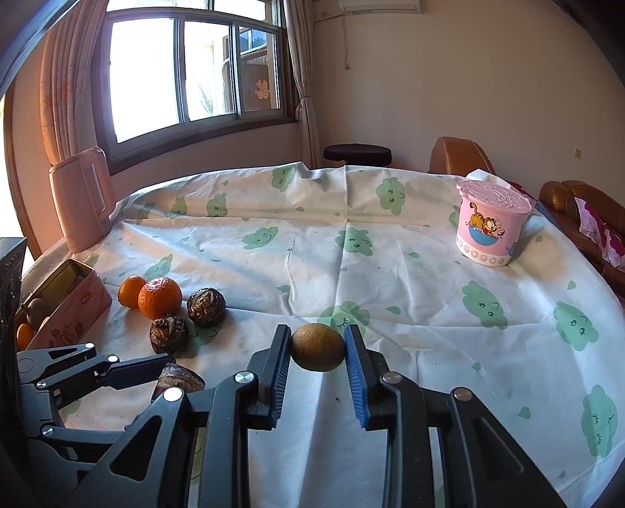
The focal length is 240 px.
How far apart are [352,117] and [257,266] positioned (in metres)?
2.39

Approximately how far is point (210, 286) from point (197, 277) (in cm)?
2.6

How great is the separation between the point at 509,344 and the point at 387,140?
2372mm

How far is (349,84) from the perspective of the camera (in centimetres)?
184.9

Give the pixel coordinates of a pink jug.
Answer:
(84, 199)

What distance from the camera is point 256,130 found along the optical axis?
165.7 centimetres

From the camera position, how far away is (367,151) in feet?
5.82

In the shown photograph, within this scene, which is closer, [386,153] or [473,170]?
[473,170]

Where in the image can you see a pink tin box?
(68,307)

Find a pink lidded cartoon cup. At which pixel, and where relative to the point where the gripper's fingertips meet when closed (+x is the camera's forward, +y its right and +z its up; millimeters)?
(490, 223), offset (83, 195, 88)

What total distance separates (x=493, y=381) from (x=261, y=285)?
227 mm

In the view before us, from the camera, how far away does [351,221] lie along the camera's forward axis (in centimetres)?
33.6

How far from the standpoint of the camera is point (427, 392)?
72 millimetres

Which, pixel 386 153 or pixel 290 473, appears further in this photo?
pixel 386 153

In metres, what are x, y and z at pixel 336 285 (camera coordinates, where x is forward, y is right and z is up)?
(0.220, 0.020, -0.015)

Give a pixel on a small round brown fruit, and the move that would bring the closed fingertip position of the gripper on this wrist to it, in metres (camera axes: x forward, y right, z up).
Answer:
[317,347], offset (-0.025, 0.000, 0.001)

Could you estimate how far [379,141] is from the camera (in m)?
2.08

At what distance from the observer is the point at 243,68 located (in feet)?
4.55

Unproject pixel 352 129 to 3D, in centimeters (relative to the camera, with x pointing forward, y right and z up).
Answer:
(211.9, 38.3, 141.1)

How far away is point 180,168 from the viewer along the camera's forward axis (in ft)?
3.95
